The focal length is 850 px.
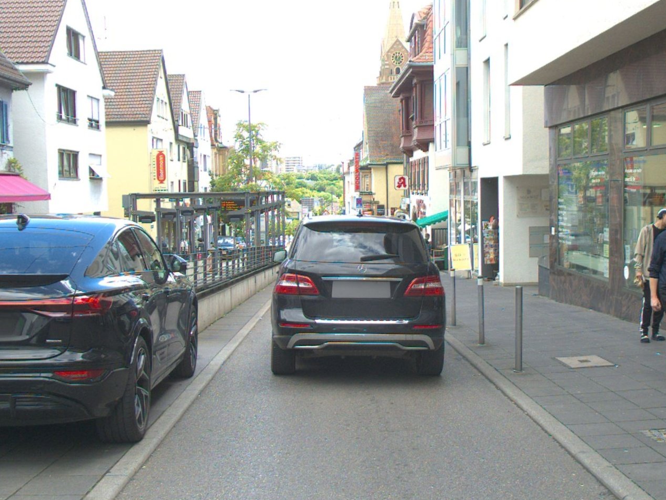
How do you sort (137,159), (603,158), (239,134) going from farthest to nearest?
(137,159) > (239,134) > (603,158)

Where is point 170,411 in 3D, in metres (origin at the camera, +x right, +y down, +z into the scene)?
(-1.40, 1.33, 7.39)

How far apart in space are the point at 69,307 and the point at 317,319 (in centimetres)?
349

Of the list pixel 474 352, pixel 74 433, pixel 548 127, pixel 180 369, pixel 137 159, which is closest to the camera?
pixel 74 433

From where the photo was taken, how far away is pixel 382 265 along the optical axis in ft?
28.3

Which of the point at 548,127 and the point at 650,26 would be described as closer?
the point at 650,26

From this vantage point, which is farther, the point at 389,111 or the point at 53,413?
the point at 389,111

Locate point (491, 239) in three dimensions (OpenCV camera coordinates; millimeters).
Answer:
(4921, -302, 26190)

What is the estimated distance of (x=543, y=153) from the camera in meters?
21.0

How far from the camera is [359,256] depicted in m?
8.69

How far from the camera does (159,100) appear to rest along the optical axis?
59.6m

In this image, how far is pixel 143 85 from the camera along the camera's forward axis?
57.9 m

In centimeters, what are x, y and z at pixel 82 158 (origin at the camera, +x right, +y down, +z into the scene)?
(-1180, -414, 4039)

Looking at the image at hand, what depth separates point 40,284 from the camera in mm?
5583

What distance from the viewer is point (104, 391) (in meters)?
5.59

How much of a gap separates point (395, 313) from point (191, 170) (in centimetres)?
6509

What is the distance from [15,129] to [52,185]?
103 inches

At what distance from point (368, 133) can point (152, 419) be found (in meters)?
70.4

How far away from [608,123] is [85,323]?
1277 centimetres

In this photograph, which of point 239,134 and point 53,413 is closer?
point 53,413

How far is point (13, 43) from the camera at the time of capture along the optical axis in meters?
36.2

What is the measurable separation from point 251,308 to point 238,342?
225 inches

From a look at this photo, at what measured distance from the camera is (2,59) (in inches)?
1269
